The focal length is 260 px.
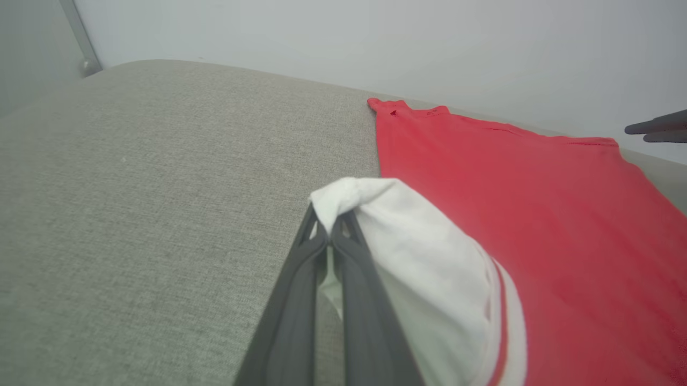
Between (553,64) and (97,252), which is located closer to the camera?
(97,252)

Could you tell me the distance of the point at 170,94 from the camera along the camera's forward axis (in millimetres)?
306

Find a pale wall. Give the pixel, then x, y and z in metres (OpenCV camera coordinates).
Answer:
(375,43), at (0.068, -0.284, 0.521)

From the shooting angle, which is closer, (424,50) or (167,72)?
(167,72)

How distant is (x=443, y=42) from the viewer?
1.658 feet

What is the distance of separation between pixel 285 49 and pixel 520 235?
1.785 ft

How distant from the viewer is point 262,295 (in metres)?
0.15

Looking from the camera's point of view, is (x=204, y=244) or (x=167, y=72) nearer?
(x=204, y=244)

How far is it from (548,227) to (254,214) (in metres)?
0.25

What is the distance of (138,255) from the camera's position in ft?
0.52

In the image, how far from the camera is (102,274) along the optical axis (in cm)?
14.8

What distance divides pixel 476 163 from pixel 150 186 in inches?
11.90

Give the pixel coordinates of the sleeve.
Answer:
(418,252)

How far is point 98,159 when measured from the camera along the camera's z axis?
0.21 meters

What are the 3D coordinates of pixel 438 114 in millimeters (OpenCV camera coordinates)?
(129, -94, 352)

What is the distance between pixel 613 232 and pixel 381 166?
0.22m

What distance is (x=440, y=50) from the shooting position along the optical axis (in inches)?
20.32

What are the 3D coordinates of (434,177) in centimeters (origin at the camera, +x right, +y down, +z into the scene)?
(8.8, -0.7, 25.0)

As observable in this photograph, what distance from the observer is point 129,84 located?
1.044ft
